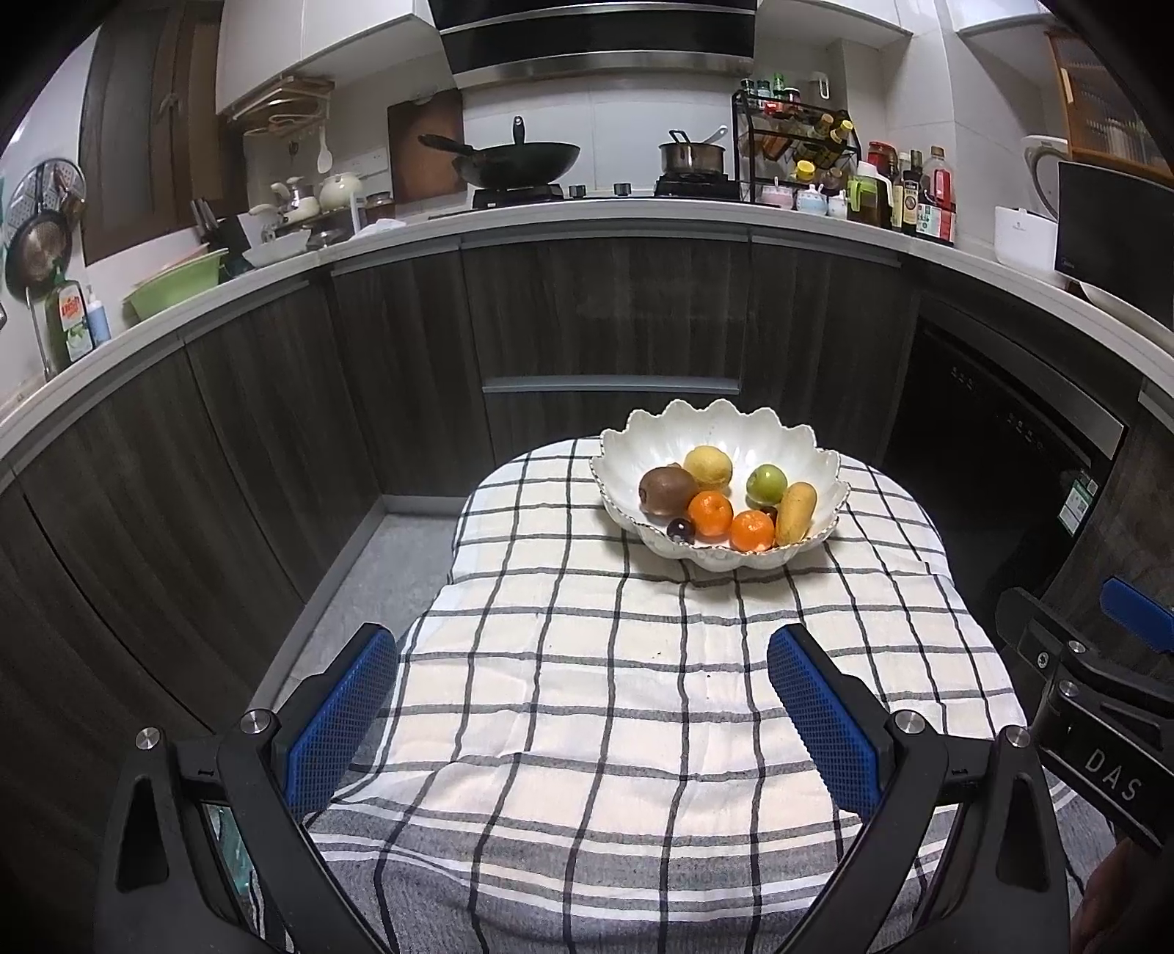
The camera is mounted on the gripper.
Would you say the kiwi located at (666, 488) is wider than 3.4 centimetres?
Yes.
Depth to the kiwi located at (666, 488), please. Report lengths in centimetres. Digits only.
46.8
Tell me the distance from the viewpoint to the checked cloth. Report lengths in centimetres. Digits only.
28.2
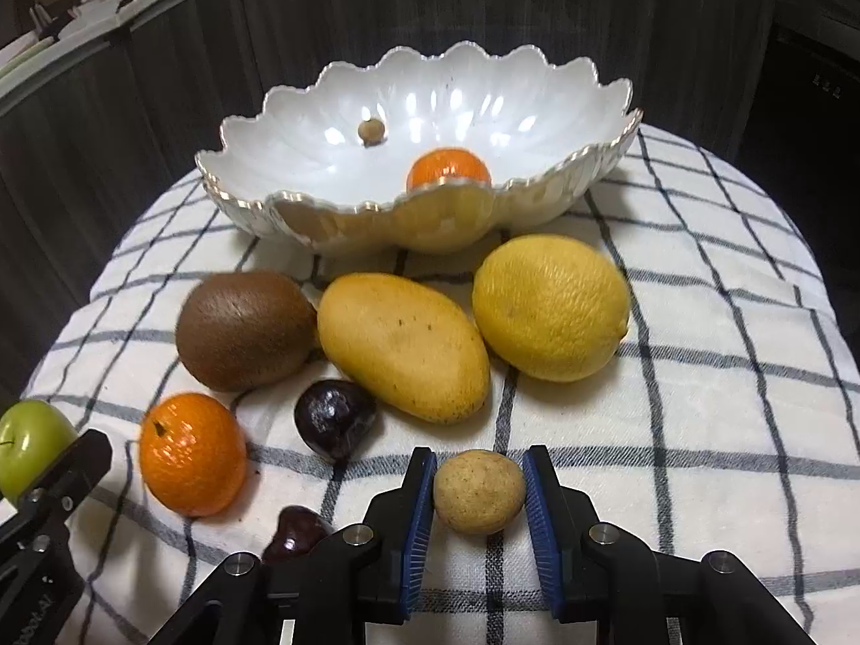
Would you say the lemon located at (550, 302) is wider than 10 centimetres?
No.
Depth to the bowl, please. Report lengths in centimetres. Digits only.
26.2
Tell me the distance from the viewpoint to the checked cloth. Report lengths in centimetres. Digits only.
14.5
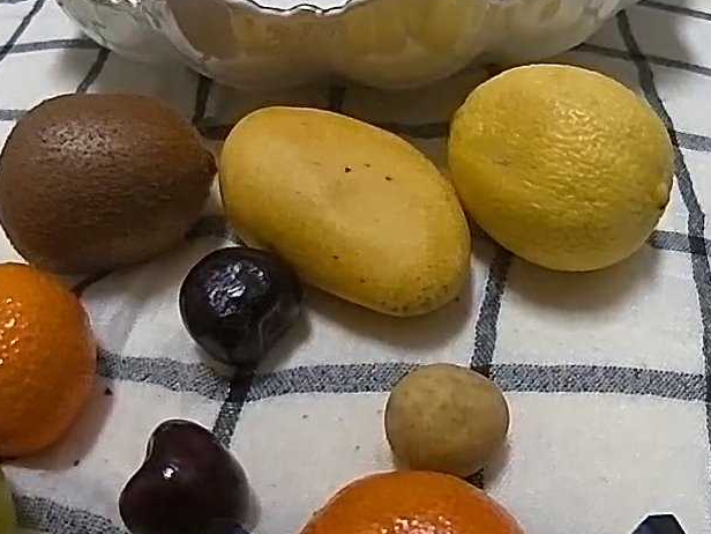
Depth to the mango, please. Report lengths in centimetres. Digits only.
17.2
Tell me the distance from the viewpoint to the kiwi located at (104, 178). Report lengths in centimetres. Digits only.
16.5
